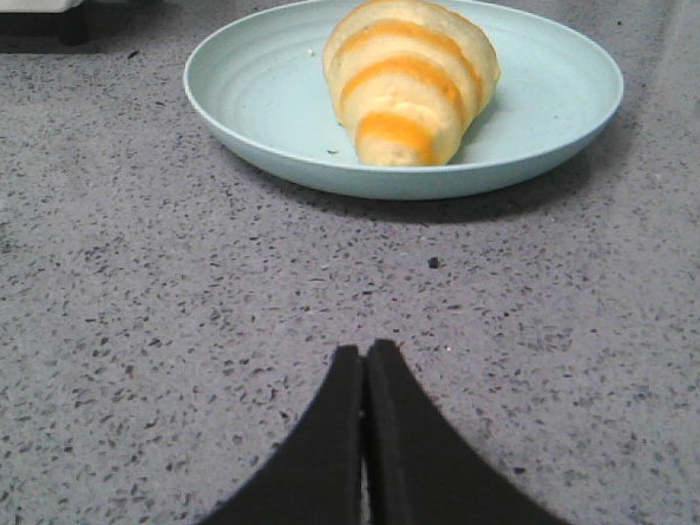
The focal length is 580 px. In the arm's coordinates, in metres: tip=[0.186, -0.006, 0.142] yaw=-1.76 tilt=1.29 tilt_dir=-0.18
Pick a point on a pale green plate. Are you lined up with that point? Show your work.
Pale green plate: pixel (247, 87)
Where the gripper would land, going straight down: (377, 485)
Offset right in the picture ≈ -0.059 m
Offset up in the picture ≈ 0.210 m
Picture right, in the arm's axes = (cos(yaw), sin(yaw)) = (cos(-1.76), sin(-1.76)) = (-0.188, -0.982)
Picture up, in the arm's axes = (-sin(yaw), cos(yaw)) = (0.982, -0.188)
Move = offset right · picture right + offset up · picture up = -0.059 · (-0.188, -0.982) + 0.210 · (0.982, -0.188) = (0.217, 0.018) m
Goal = tip + move = (0.186, -0.006) + (0.217, 0.018) = (0.403, 0.012) m
Length of the move = √(0.217² + 0.018²) = 0.218 m
Lined up (within 0.02 m)? 0.218 ≥ 0.02, so no
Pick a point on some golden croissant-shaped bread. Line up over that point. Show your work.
Golden croissant-shaped bread: pixel (411, 78)
Where the gripper would land, going straight down: (377, 485)
Offset right in the picture ≈ 0.020 m
Offset up in the picture ≈ 0.147 m
Picture right, in the arm's axes = (cos(yaw), sin(yaw)) = (cos(-1.76), sin(-1.76)) = (-0.188, -0.982)
Picture up, in the arm's axes = (-sin(yaw), cos(yaw)) = (0.982, -0.188)
Move = offset right · picture right + offset up · picture up = 0.020 · (-0.188, -0.982) + 0.147 · (0.982, -0.188) = (0.141, -0.047) m
Goal = tip + move = (0.186, -0.006) + (0.141, -0.047) = (0.327, -0.053) m
Length of the move = √(0.141² + (-0.047)²) = 0.149 m
Lined up already (within 0.02 m)? 0.149 ≥ 0.02, so no
